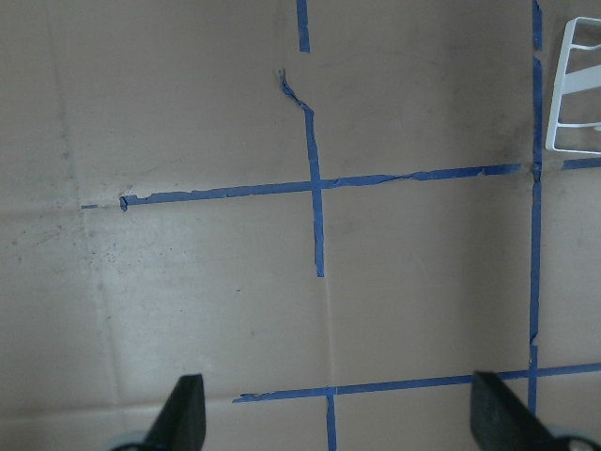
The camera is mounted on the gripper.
<question>Please compute the straight-line distance between the surface at <170, 203> and the surface at <408, 402>. [centimetres] A rough figure will do. Return JSON.</question>
<answer>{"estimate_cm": 35}</answer>
<question>If I'm looking through this camera, how far away is the surface at <201, 54>, in centimetres? A rough figure will do. Return JSON.</question>
<answer>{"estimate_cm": 44}</answer>
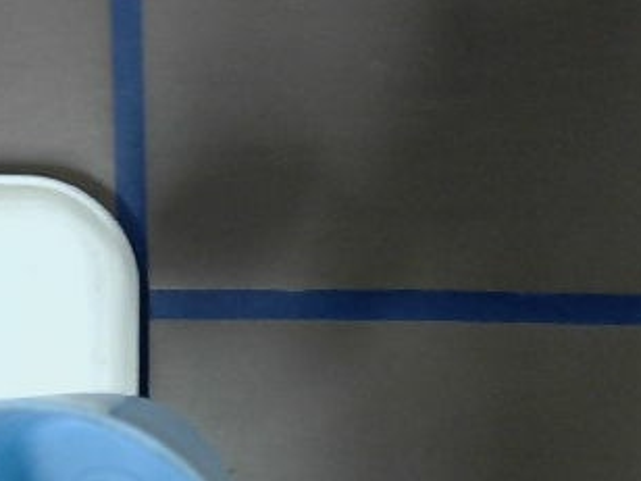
<question>Please compute the straight-line distance between the surface at <234, 361> and the surface at <494, 223>. [centimetres] A rough figure will do. Return JSON.</question>
<answer>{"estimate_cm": 9}</answer>
<question>If I'm looking through this camera, how far away is the surface at <261, 321>, in centimetres? A rough figure will do. Return JSON.</question>
<answer>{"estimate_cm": 30}</answer>
